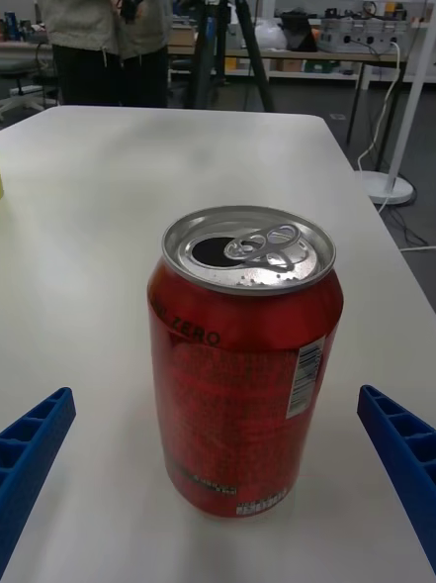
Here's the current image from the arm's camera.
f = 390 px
* **the can @ (245, 359) camera depth (m):** 0.115
* **further back: point (341, 438) or point (367, 107):** point (367, 107)
* **distance camera to point (368, 485) (m):** 0.188
* **point (292, 462) z-depth (m):** 0.159
* **point (308, 473)–the can @ (245, 359) distance (m):** 0.111
